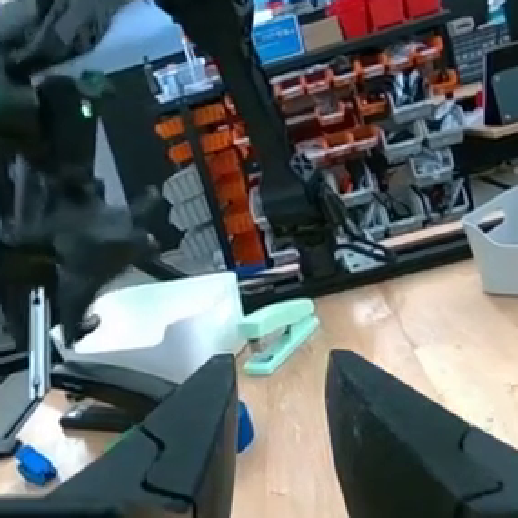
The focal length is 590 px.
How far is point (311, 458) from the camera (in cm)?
43.3
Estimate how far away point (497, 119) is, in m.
2.14
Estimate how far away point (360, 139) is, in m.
2.32
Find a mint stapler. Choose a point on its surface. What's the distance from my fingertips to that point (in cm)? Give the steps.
Where the fingertips would meet: at (280, 375), depth ≈ 10.9 cm
Mint stapler: at (278, 326), depth ≈ 60.7 cm
Forward = object depth − fingertip depth = 60.7 − 10.9 = 49.8 cm
Right of the fingertips ≈ 4.7 cm
Down from the fingertips ≈ 3.4 cm
Distance = √(forward² + right² + down²) = √(49.8² + 4.7² + 3.4²) = 50.1 cm
